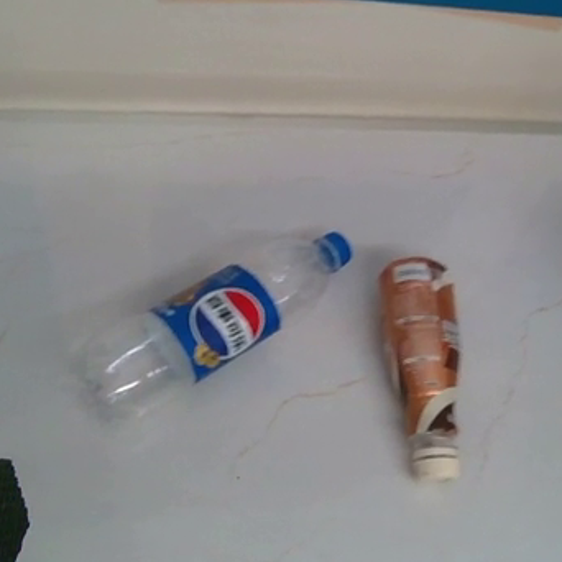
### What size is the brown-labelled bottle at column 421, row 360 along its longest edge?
~165mm

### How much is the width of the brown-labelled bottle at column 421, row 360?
~50mm

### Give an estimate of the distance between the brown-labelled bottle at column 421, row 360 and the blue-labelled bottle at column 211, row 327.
~152mm

